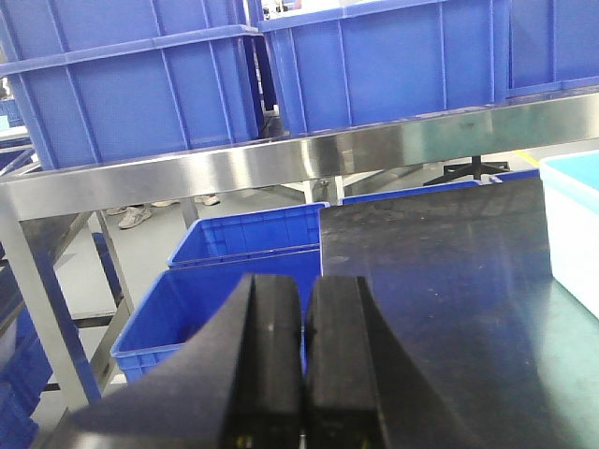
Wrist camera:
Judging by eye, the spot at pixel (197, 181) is 629 mm from the camera.
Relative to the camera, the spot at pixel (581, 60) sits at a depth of 713 mm.
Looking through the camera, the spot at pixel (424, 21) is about 613 mm away.
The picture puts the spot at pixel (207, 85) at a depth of 629 mm.
